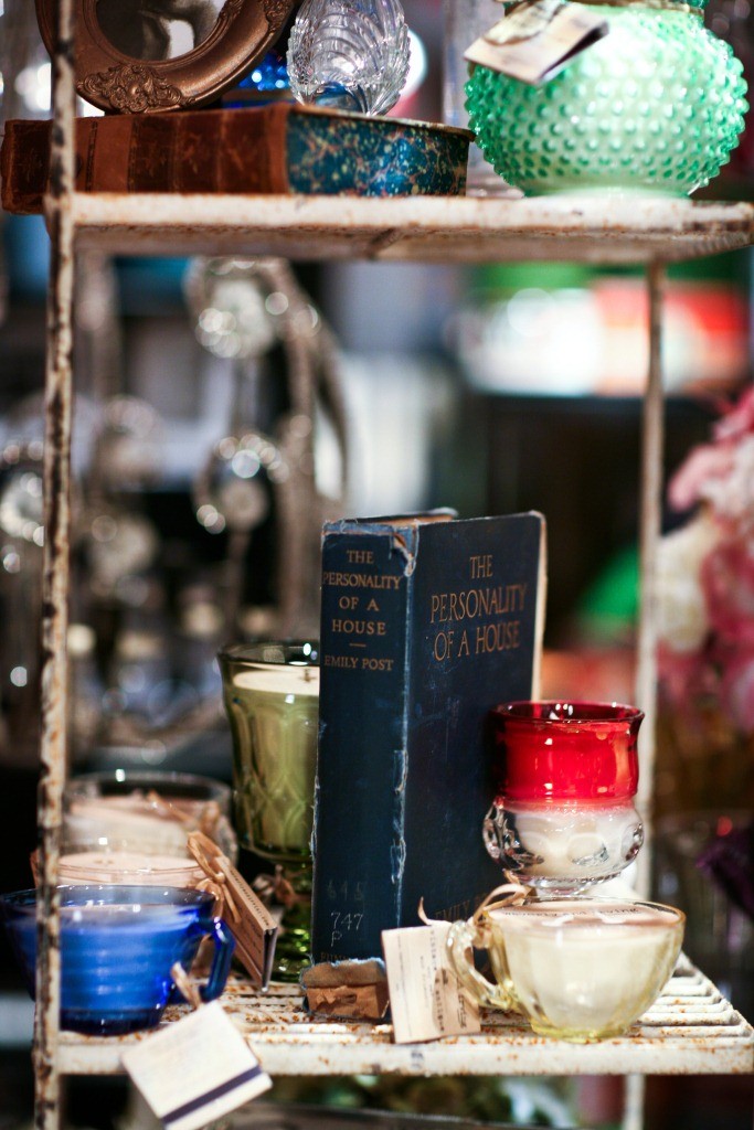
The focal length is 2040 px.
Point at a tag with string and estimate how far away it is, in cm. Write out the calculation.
Pixel: (432, 977)
Edges: (403, 1042), (507, 873)
Size in the image = √((507 − 403)² + (1042 − 873)²) = 198 px
Actual size ≈ 9.3 cm
Depth = focal length × actual size / size in the image = 2040 × 9.3 / 198 = 95.8 cm
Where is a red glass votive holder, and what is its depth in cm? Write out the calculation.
Pixel: (565, 792)
Edges: (561, 892), (567, 702)
Size in the image = √((567 − 561)² + (892 − 702)²) = 190 px
Actual size ≈ 9.2 cm
Depth = focal length × actual size / size in the image = 2040 × 9.2 / 190 = 98.8 cm
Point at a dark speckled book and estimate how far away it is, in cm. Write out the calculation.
Pixel: (414, 713)
Edges: (370, 953), (452, 516)
Size in the image = √((452 − 370)² + (953 − 516)²) = 445 px
Actual size ≈ 21.5 cm
Depth = focal length × actual size / size in the image = 2040 × 21.5 / 445 = 98.6 cm
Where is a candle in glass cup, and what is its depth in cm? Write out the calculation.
Pixel: (276, 773)
Edges: (266, 645), (293, 980)
Size in the image = √((293 − 266)² + (980 − 645)²) = 336 px
Actual size ≈ 17.6 cm
Depth = focal length × actual size / size in the image = 2040 × 17.6 / 336 = 106.9 cm
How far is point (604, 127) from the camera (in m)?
0.942
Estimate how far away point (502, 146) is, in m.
0.968
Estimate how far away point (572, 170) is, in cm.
95.4
